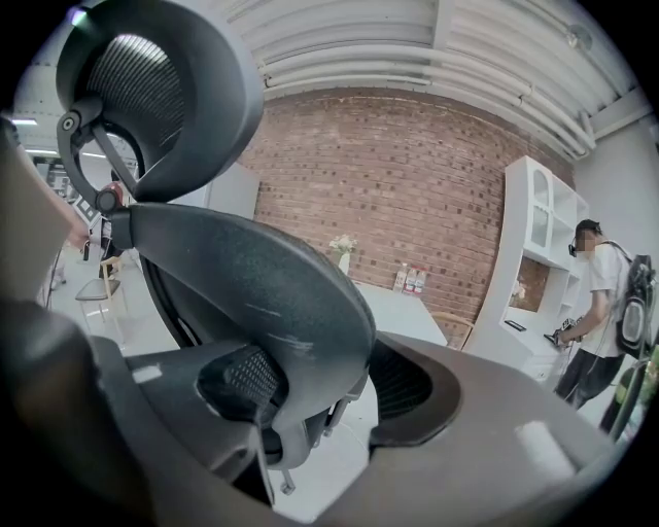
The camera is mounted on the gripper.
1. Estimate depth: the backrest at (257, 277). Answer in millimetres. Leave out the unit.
61
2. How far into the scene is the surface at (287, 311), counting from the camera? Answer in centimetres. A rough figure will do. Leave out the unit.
6
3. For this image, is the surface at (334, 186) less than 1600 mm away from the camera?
Yes.
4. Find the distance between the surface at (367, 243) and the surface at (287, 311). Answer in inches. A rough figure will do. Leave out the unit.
46
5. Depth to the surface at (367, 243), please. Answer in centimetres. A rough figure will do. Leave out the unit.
118
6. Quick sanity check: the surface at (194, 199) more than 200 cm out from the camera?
No.
